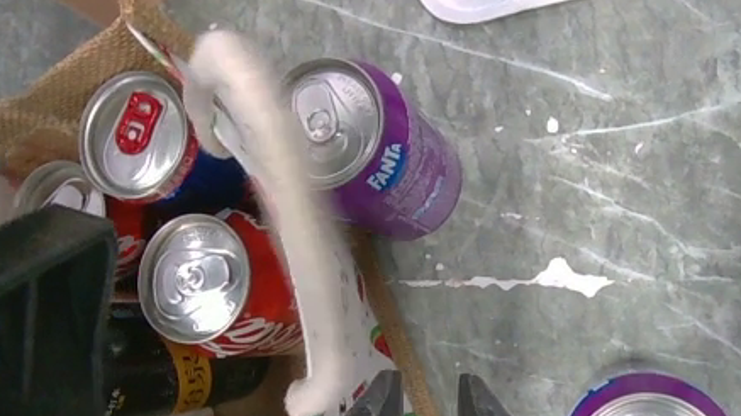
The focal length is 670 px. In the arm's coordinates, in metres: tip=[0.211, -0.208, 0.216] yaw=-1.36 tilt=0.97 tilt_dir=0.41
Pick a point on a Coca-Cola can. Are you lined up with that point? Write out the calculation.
Coca-Cola can: pixel (214, 292)
Going straight down, the gripper lands at: (554, 369)
Offset right in the image ≈ -0.123 m
Offset up in the image ≈ 0.032 m
Image right, in the arm's axes = (cos(yaw), sin(yaw)) = (cos(-1.36), sin(-1.36)) = (0.209, -0.978)
Image up, in the arm's axes = (-sin(yaw), cos(yaw)) = (0.978, 0.209)
Move = offset right × image right + offset up × image up = -0.123 × (0.209, -0.978) + 0.032 × (0.978, 0.209) = (0.006, 0.127) m
Goal = tip + move = (0.211, -0.208) + (0.006, 0.127) = (0.217, -0.081) m
Distance to move = √(0.006² + 0.127²) = 0.127 m
Lined up (within 0.02 m)? 0.127 ≥ 0.02, so no
